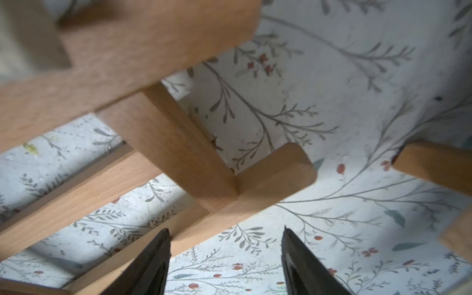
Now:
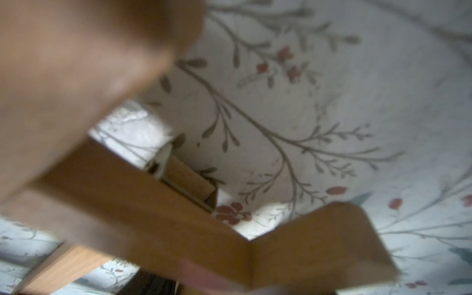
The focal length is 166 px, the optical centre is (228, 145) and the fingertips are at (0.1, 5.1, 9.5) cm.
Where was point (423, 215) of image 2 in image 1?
[361, 179]
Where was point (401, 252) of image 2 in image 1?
[352, 216]
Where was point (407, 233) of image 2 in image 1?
[353, 197]
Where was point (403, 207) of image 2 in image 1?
[346, 172]
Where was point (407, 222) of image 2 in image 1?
[351, 186]
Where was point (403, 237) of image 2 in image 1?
[351, 201]
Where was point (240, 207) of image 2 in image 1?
[233, 171]
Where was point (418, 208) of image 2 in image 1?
[356, 173]
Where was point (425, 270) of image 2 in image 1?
[373, 235]
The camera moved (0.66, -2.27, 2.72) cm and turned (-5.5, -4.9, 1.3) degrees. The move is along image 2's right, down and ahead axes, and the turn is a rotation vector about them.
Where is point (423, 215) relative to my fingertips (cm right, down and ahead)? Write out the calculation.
In image 1: (361, 179)
Lens distortion: small
With the camera's turn undone = (361, 179) rotated by (5.5, 4.9, -1.3) degrees = (384, 161)
Disparity in y = 161 - 215 = -54 px
Pixels from centre = 161 - 145 = 16 px
Depth = (focal length · move down - pixels from centre · move ahead) / disparity = (166 · (-2.27) - 16 · 2.72) / (-54) = (-376.82 - 43.52) / (-54) = -420.34 / (-54) = 7.8 cm
Right of the camera ≈ 9.2 cm
Down from the camera ≈ 3.1 cm
Offset = (right, down, depth) - fingertips = (9.2, 3.1, 7.8) - (0.1, 5.1, 9.5) = (9.1, -2.0, -1.7) cm
Is that point where the fingertips would close? no
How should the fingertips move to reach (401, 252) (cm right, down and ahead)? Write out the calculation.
In image 1: (352, 216)
Lens distortion: small
With the camera's turn undone = (352, 216) rotated by (5.5, 4.9, -1.3) degrees = (372, 199)
Disparity in y = 199 - 252 = -53 px
Pixels from centre = 199 - 145 = 54 px
Depth = (focal length · move down - pixels from centre · move ahead) / disparity = (166 · (-2.27) - 54 · 2.72) / (-53) = (-376.82 - 146.88) / (-53) = -523.7 / (-53) = 9.9 cm
Right of the camera ≈ 10.4 cm
Down from the camera ≈ 6.0 cm
Offset = (right, down, depth) - fingertips = (10.4, 6.0, 9.9) - (0.1, 5.1, 9.5) = (10.3, 0.9, 0.4) cm
Is that point where the fingertips would close? no
